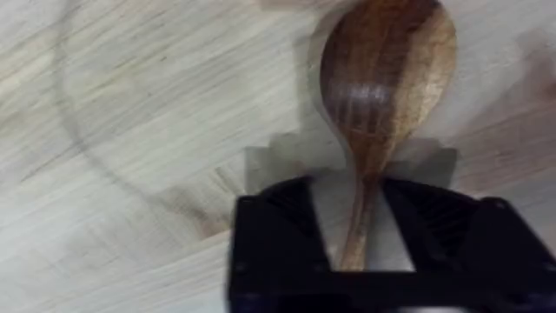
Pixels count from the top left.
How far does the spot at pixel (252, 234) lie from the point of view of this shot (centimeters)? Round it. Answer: I'd estimate 14 cm.
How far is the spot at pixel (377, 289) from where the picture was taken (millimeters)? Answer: Somewhere near 104 mm.
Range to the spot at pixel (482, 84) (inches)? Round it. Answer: 7 in, roughly.
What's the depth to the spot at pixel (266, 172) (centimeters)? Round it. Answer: Maybe 20 cm.
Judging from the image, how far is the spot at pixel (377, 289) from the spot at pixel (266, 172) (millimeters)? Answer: That's roughly 113 mm.
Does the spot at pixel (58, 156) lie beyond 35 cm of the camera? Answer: no
